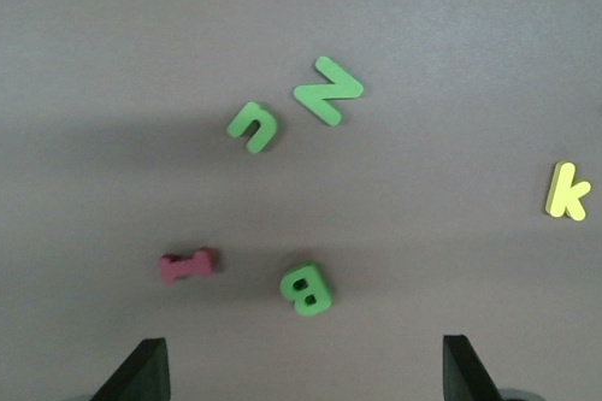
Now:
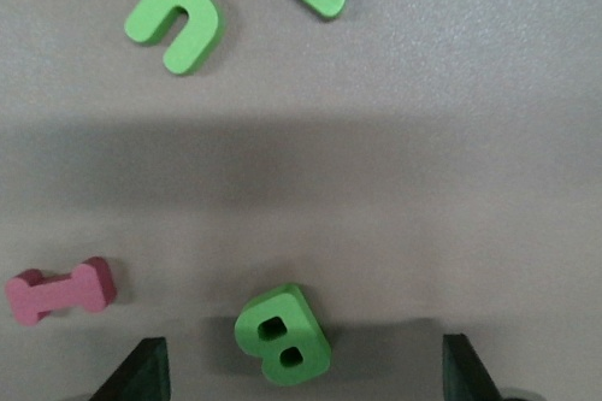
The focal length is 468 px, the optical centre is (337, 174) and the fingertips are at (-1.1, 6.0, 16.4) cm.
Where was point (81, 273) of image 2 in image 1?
[198, 256]
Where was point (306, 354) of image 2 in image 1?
[318, 298]
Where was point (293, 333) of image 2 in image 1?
[312, 287]
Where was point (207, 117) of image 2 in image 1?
[268, 174]
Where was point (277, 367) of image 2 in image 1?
[302, 305]
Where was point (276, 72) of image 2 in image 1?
[304, 151]
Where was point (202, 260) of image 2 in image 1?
[264, 248]
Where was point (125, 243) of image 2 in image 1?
[221, 240]
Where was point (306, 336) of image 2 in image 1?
[319, 289]
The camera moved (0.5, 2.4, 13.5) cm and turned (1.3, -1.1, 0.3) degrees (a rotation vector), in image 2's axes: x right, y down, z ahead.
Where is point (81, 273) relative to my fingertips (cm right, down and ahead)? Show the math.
Match in image 1: (198, 256)
Lens distortion: small
Without the rotation = (198, 256) rotated by (-1.3, 1.1, -0.3) degrees = (208, 267)
Parallax in x = 208 - 81 = 127 px
Pixels from centre = 208 - 337 = -129 px
Depth = (focal length × move right - pixels from centre × move ahead) / parallax = (468 × 0.5 - (-129) × 13.5) / 127 = (234 - (-1741.5)) / 127 = 1975.5 / 127 = 15.6 cm
Right of the camera = (x - centre x) × depth / focal length = (81 - 337) × 15.6 / 468 = -8.5 cm
Down from the camera = (y - centre y) × depth / focal length = (273 - 174) × 15.6 / 468 = 3.3 cm
From the fingertips = (right, down, depth) - fingertips = (-8.5, 3.3, 15.6) - (-1.1, 6.0, 16.4) = (-7.4, -2.7, -0.8) cm
Is that point where the fingertips would close? no
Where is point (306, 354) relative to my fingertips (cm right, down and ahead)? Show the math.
Match in image 1: (318, 298)
Lens distortion: small
Without the rotation = (318, 298) rotated by (-1.3, 1.1, -0.3) degrees = (328, 309)
Parallax in y = 309 - 354 = -45 px
Pixels from centre = 309 - 174 = 135 px
Depth = (focal length × move down - pixels from centre × move ahead) / parallax = (468 × 2.4 - 135 × 13.5) / (-45) = (1123.2 - 1822.5) / (-45) = -699.3 / (-45) = 15.5 cm
Right of the camera = (x - centre x) × depth / focal length = (306 - 337) × 15.5 / 468 = -1.0 cm
Down from the camera = (y - centre y) × depth / focal length = (354 - 174) × 15.5 / 468 = 6.0 cm
From the fingertips = (right, down, depth) - fingertips = (-1.0, 6.0, 15.5) - (-1.1, 6.0, 16.4) = (0.1, 0.0, -0.9) cm
Is that point where the fingertips would close? yes
